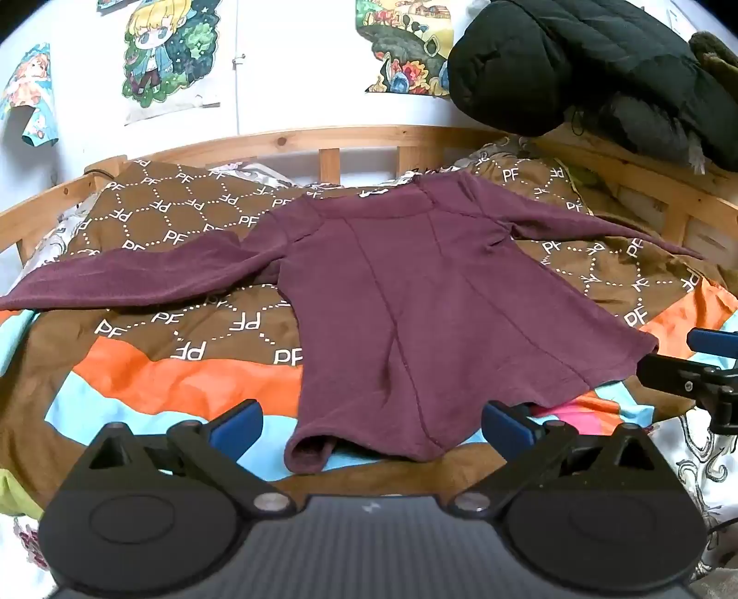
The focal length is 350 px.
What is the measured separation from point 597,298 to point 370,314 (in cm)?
28.7

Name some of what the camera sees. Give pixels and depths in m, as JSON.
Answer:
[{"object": "brown quilt", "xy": [194, 323], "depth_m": 0.343}, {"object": "black padded jacket", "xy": [577, 65], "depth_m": 0.401}, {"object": "wooden headboard rail", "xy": [332, 138], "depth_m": 0.693}]

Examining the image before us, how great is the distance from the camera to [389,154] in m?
0.764

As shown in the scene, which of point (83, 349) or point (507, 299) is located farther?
point (507, 299)

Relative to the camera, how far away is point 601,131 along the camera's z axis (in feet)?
1.612

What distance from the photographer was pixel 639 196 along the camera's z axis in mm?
498

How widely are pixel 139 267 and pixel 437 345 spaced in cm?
35.6

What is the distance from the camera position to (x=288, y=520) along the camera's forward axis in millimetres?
53

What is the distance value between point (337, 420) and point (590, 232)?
18.54 inches

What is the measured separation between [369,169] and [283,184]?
0.223 metres

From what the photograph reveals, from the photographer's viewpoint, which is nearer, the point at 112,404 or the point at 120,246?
the point at 112,404

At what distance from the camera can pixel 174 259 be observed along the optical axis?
15.21 inches

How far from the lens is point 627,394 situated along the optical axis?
0.819ft

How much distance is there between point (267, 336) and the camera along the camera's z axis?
33.8cm

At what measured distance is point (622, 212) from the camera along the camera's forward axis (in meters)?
0.496

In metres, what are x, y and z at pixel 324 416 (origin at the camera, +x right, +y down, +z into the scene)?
(-0.035, 0.071, 0.237)

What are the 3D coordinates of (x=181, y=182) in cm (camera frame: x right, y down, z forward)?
(-35.1, -25.0, 51.3)

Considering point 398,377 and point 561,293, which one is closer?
point 398,377
